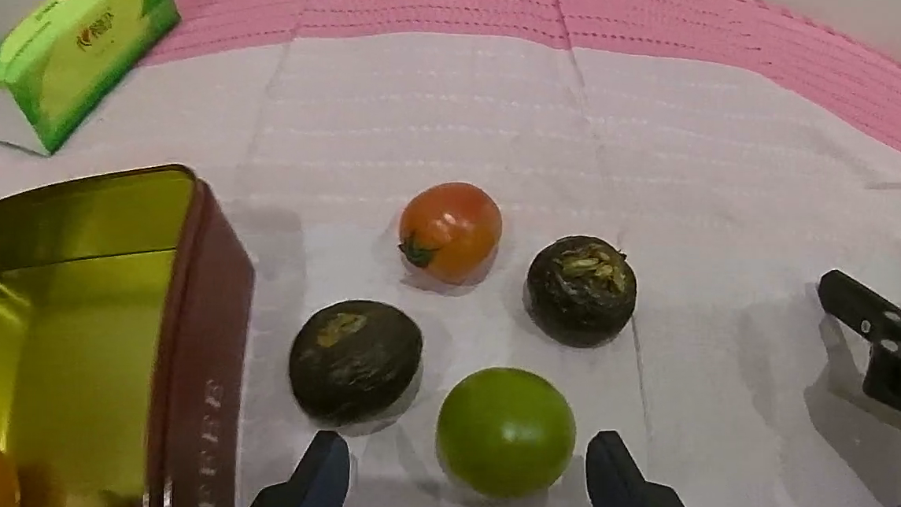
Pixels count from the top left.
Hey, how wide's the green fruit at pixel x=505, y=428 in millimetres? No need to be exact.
36 mm
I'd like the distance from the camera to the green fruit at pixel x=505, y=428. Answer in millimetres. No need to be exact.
Maybe 115 mm.
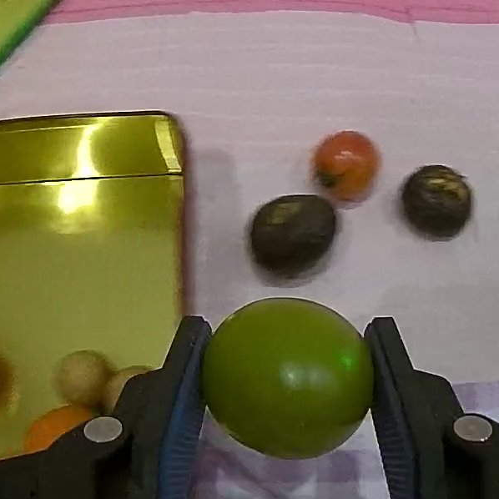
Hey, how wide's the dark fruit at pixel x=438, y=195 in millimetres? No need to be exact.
35 mm
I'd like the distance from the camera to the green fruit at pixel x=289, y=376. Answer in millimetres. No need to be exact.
Maybe 93 mm.
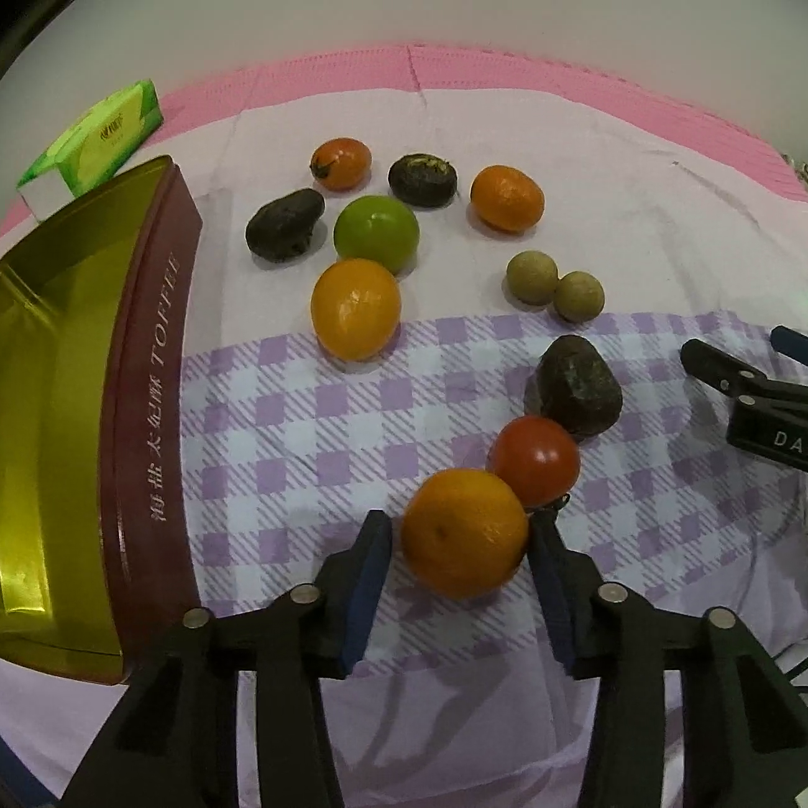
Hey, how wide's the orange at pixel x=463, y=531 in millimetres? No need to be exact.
37 mm
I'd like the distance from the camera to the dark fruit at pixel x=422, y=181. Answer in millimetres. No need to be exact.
Maybe 167 mm.
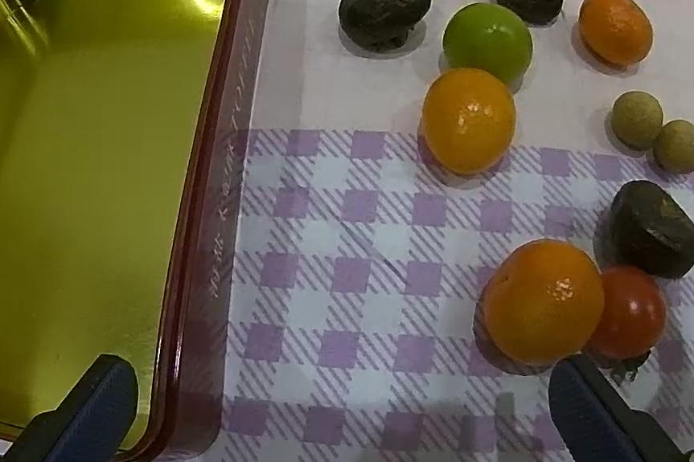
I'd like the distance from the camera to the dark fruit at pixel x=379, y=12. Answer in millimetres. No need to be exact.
Maybe 193 mm.
